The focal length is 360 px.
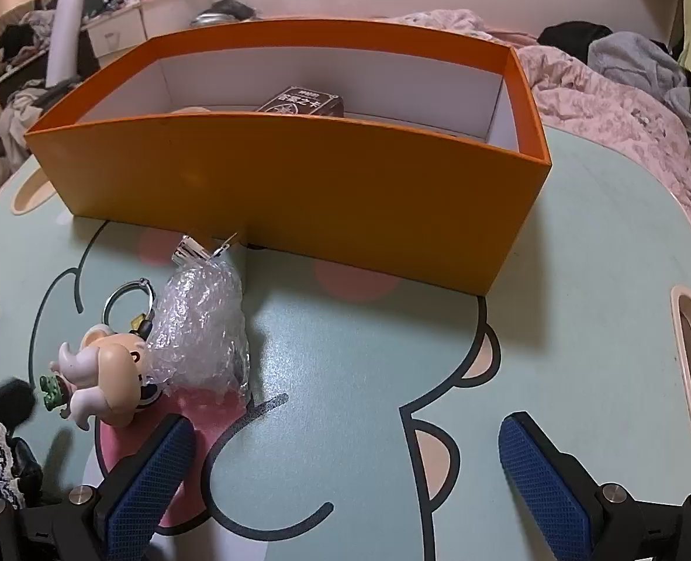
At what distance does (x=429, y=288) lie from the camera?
0.142 m

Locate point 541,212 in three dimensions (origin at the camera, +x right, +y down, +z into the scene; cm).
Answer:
(10.5, -3.9, 17.2)

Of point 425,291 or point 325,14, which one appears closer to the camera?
point 425,291

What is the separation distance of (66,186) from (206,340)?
15.0cm

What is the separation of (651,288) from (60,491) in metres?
0.294

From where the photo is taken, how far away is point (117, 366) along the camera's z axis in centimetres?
8.7

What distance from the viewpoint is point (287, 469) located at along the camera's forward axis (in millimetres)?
102

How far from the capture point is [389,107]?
208mm

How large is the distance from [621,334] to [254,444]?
16.1 centimetres

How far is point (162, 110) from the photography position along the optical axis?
0.234 m

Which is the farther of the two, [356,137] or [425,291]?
[425,291]

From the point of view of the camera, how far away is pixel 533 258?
15.3 cm

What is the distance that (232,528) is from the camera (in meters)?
0.089

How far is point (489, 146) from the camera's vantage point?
0.086 m

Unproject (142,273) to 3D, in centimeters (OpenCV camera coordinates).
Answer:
(-9.5, -0.5, 15.0)

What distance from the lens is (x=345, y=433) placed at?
109mm

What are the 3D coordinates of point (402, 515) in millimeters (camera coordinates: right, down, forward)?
(18, 72, 92)

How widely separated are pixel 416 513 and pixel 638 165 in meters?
0.307

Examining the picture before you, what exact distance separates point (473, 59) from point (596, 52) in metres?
1.057

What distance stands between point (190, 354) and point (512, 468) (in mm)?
101

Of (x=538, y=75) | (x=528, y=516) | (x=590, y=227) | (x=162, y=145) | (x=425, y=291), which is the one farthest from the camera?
(x=538, y=75)

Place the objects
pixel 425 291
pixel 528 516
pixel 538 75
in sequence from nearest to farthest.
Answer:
pixel 528 516, pixel 425 291, pixel 538 75

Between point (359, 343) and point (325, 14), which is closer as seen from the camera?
point (359, 343)
